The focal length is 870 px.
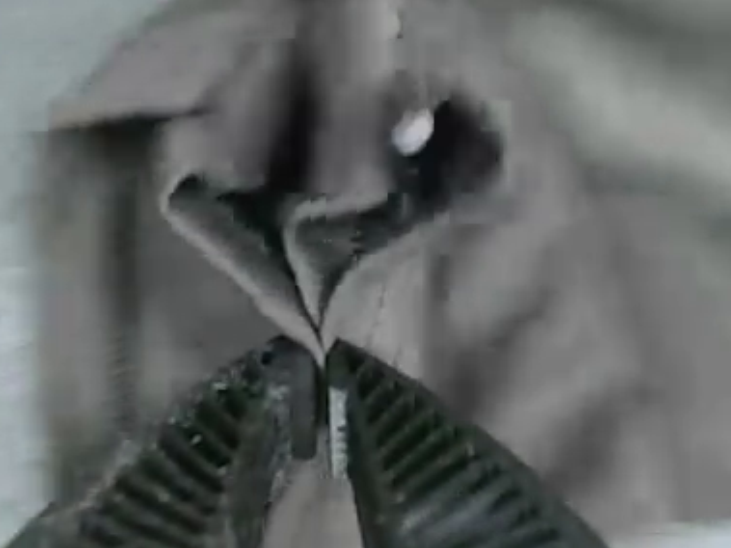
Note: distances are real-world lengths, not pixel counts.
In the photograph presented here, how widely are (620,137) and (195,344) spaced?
0.263ft

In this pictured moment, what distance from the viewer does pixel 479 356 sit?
0.157 metres

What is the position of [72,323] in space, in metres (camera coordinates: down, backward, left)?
(0.008, -0.148, 0.049)

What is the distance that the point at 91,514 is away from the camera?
0.303 feet

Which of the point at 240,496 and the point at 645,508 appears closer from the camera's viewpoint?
the point at 240,496

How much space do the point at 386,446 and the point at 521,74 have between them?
0.068 m

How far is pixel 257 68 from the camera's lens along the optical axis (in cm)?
13.4

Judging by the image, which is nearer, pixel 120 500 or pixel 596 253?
pixel 120 500

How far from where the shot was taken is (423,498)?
0.099 meters

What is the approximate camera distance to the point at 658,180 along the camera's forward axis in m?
0.152

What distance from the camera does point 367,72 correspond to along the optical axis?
131 mm

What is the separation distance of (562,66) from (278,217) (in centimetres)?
5.3

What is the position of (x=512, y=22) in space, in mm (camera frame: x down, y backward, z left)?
(-41, -140, -24)

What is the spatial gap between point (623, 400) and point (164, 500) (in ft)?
0.322

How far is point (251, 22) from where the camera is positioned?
13.2 centimetres

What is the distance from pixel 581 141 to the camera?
0.148 meters

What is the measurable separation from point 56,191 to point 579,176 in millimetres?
87

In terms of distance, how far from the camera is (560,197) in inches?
5.93

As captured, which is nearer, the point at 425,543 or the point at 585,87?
the point at 425,543

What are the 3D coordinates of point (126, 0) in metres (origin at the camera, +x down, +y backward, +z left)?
(-0.042, -0.133, 0.037)

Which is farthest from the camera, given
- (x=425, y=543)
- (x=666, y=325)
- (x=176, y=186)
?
(x=666, y=325)

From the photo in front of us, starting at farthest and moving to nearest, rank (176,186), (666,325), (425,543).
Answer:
(666,325) > (176,186) > (425,543)

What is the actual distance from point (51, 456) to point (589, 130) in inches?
4.30
